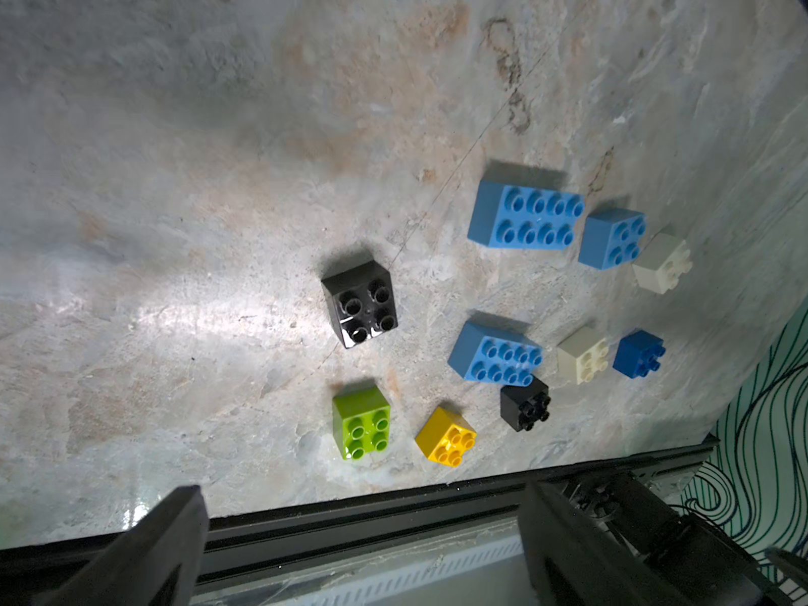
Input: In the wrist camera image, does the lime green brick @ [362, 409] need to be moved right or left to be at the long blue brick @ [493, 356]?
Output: right
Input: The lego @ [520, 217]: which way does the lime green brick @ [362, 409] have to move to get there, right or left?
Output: right
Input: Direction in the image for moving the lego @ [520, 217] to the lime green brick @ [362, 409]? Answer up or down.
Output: down
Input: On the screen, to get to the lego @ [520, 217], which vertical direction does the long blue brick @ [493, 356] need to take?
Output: up
